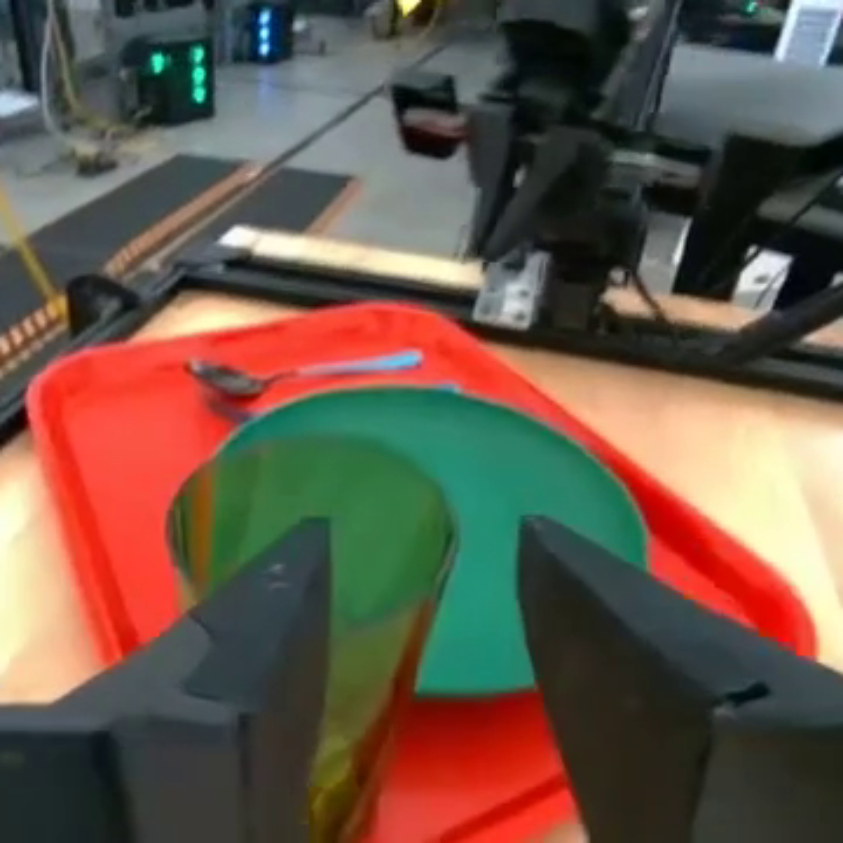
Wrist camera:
For alignment with the cup seen at (270, 483), the direction of travel is left.
Along the camera's viewing axis, the cup seen at (270, 483) is 27 centimetres out.
